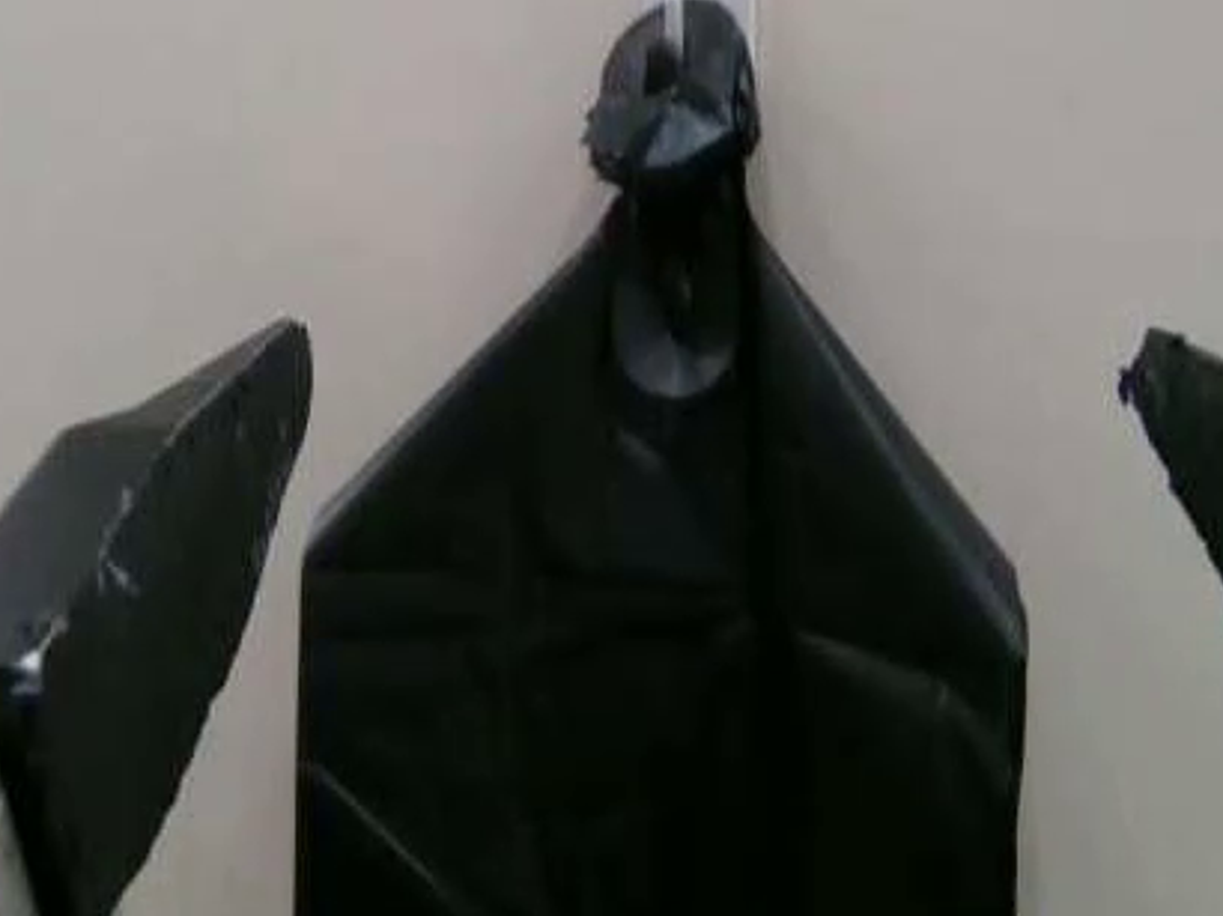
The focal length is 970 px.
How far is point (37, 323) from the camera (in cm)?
55.7
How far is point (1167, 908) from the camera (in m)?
0.340
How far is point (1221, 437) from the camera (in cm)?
10.0
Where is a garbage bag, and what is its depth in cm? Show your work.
Position in the image: (666, 634)
Edge pixels: (350, 487), (958, 495)
Apparent size = √((958 - 350)² + (495 - 487)²) = 608 px
True size ≈ 24.2 cm
Depth = focal length · true size / apparent size = 970 · 24.2 / 608 = 38.6 cm
